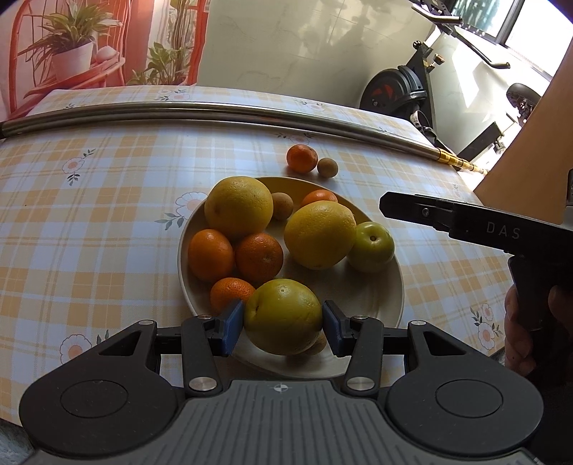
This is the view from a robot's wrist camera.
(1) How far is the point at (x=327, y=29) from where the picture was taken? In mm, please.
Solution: approximately 1074 millimeters
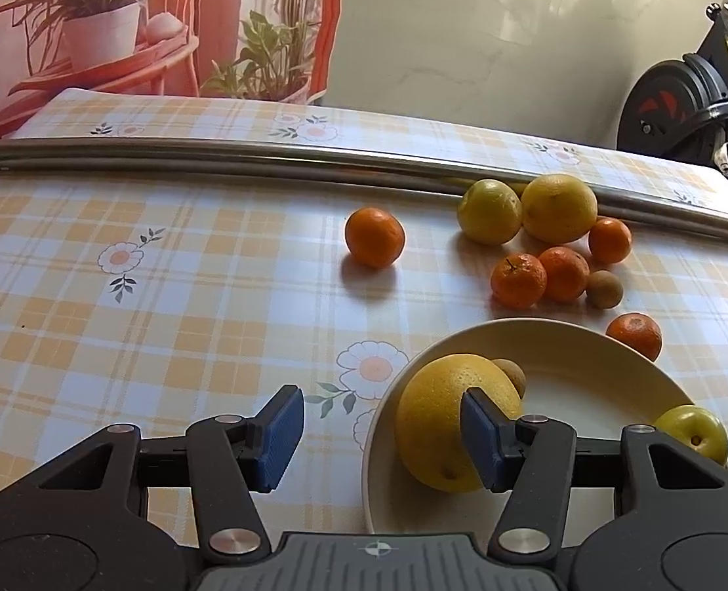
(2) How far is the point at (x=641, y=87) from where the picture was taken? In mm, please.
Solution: approximately 1223 millimeters
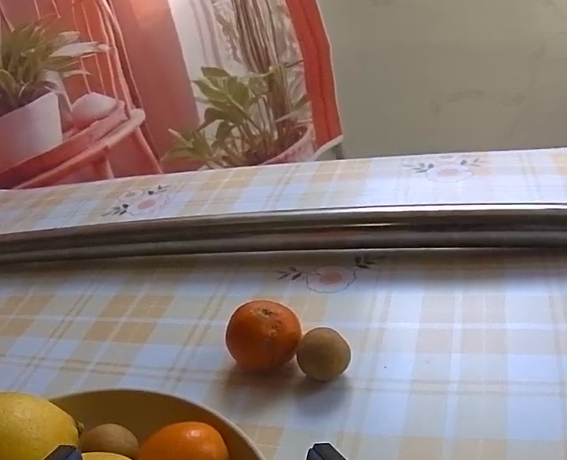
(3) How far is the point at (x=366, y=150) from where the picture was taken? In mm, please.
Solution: approximately 1489 millimeters
